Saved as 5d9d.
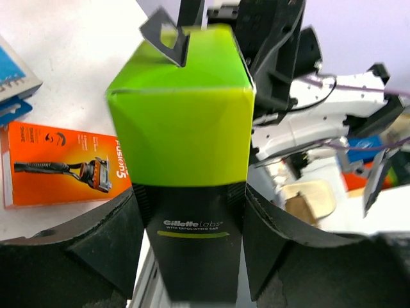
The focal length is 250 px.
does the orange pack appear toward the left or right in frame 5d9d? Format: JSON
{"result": "left"}
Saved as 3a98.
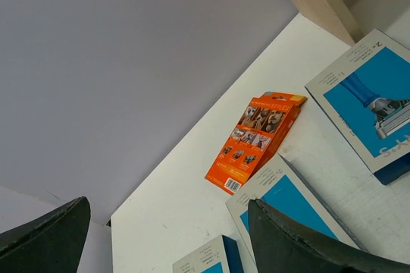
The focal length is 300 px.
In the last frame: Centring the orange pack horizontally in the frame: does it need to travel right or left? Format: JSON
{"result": "left"}
